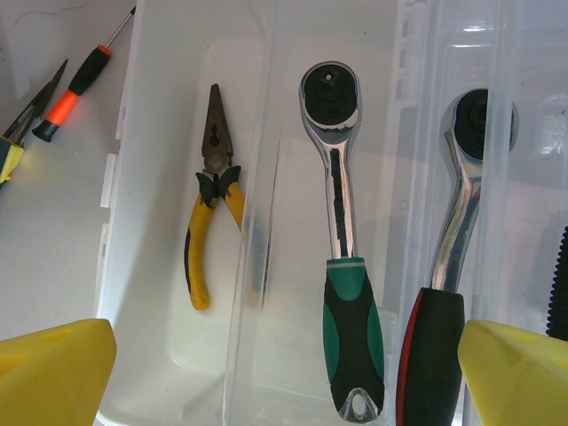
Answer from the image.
To increase the gap between the red-collared black handle seen at [429, 382] and the green ratchet seen at [330, 99] by moving only the red-collared black handle seen at [429, 382], do I sweep it right or left in the image?
right
If the green ratchet seen at [330, 99] and the red-collared black handle seen at [429, 382] swapped places, which one would move rightward in the picture, the green ratchet seen at [330, 99] or the red-collared black handle seen at [429, 382]?
the green ratchet
